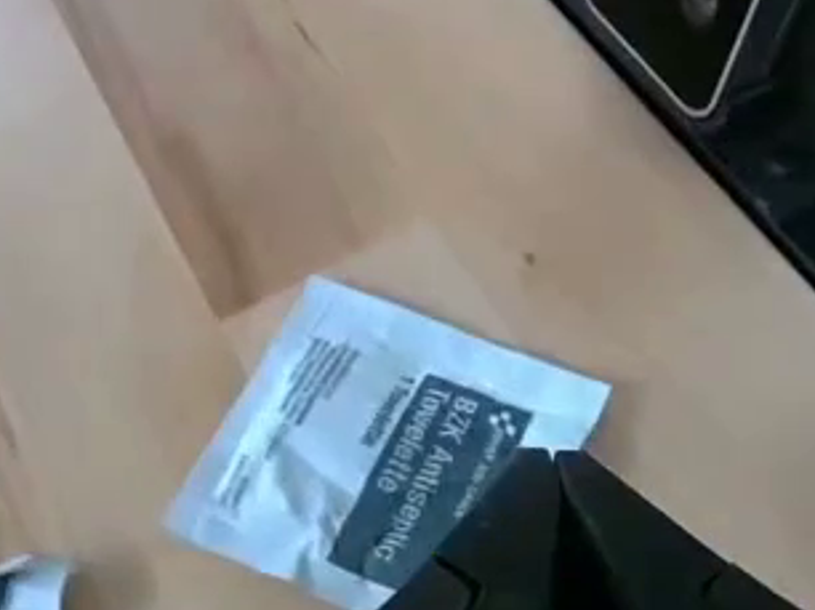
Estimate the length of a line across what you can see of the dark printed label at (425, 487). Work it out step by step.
Real size ≈ 3.5 cm
Edges: (374, 579), (480, 391)
Size in pixels = √((480 - 374)² + (579 - 391)²) = 216 px
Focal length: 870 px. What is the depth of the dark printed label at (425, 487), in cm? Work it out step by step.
Distance = focal length · real size / size in pixels = 870 · 3.5 / 216 = 14.1 cm
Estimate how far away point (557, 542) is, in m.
0.08
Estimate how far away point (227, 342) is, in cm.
15.4
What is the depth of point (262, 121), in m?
0.18
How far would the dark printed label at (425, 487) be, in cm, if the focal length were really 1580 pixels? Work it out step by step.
Distance = focal length · real size / size in pixels = 1580 · 3.5 / 216 = 25.6 cm
